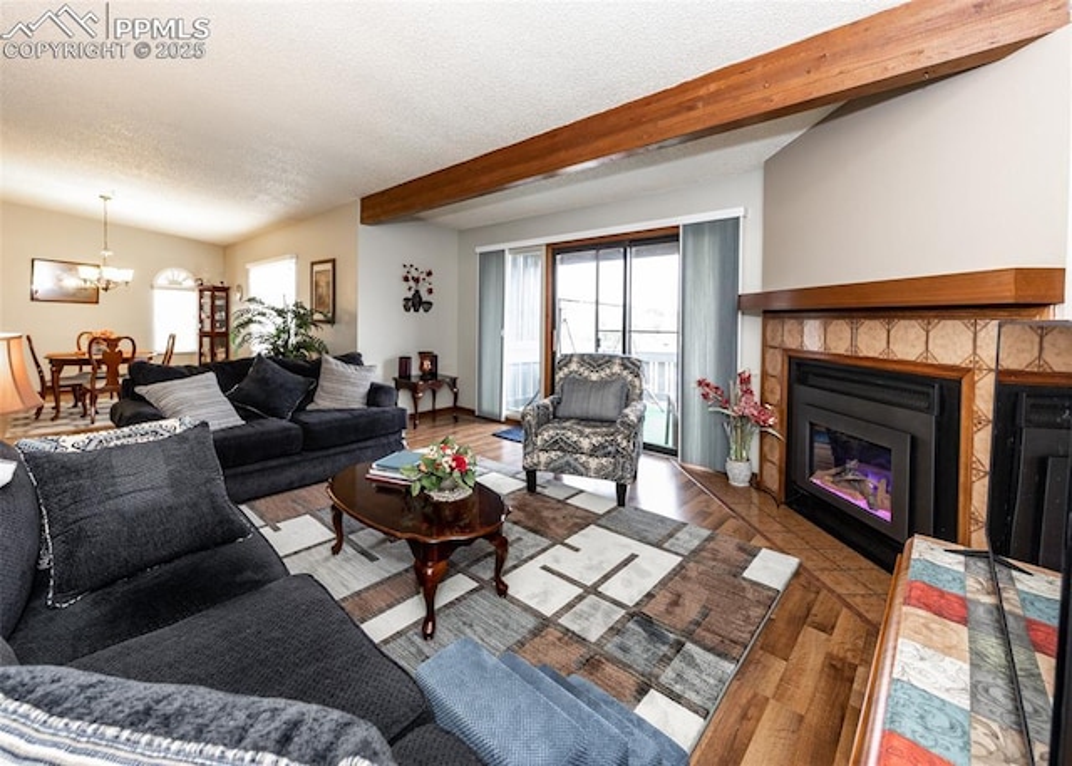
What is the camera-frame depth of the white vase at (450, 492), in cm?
218.6
